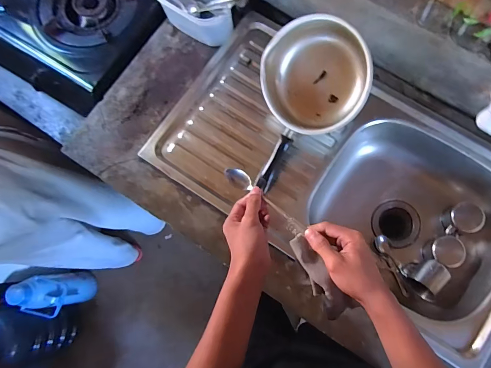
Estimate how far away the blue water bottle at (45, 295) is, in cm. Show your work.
Opposite edges: (4, 300), (97, 292)
Real size ≈ 39.1 cm
Size in pixels = √((97 - 4)² + (300 - 292)²) = 93 px
Focal length ≈ 310 px
Distance = focal length × real size / size in pixels = 310 × 39.1 / 93 = 130.3 cm
